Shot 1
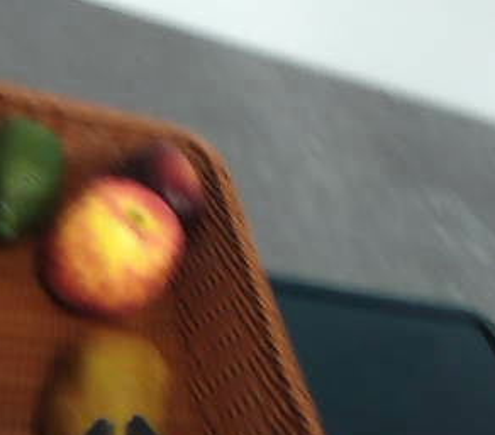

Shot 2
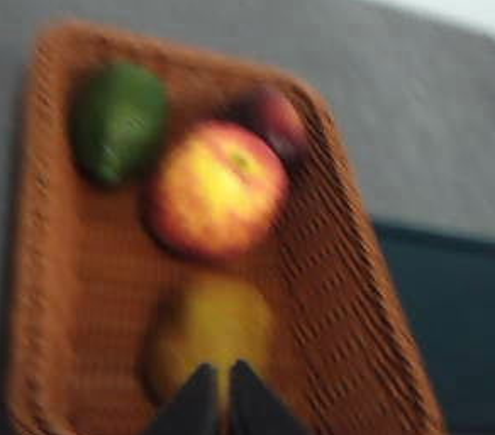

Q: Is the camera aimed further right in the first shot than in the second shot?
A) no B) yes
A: B
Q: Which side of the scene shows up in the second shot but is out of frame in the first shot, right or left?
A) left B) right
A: A
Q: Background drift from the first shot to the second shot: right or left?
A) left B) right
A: B
